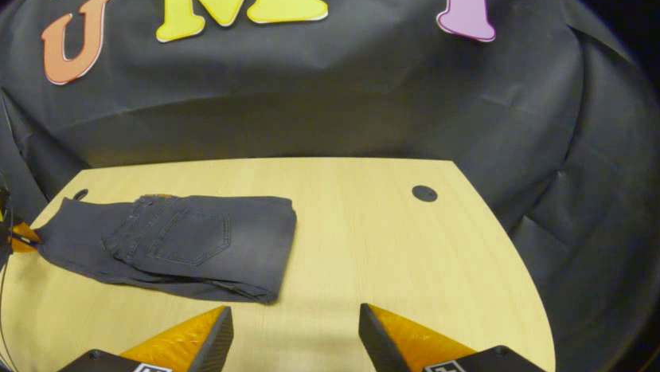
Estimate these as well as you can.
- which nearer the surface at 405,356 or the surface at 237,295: The surface at 405,356
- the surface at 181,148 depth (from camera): 57.3 centimetres
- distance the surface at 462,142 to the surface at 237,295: 62.0 centimetres
